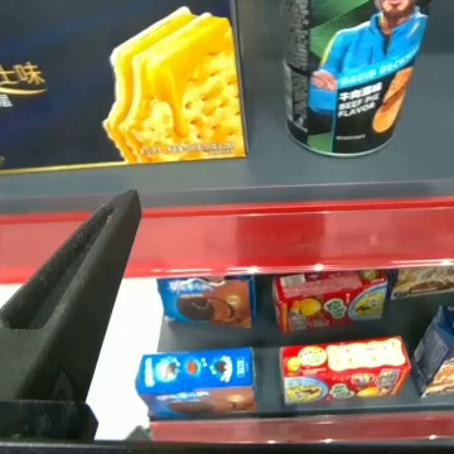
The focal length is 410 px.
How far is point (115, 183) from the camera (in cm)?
25.5
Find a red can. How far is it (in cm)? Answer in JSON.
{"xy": [336, 371], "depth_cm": 51.6}
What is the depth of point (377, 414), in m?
0.551
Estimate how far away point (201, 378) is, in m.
0.516
